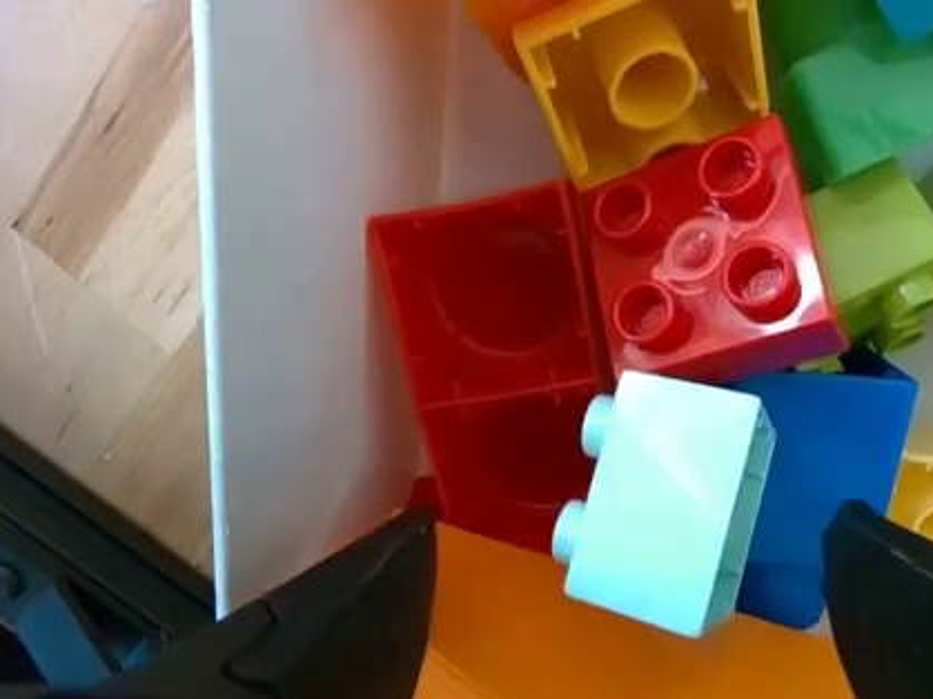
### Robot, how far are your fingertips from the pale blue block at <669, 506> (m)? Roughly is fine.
0.02 m

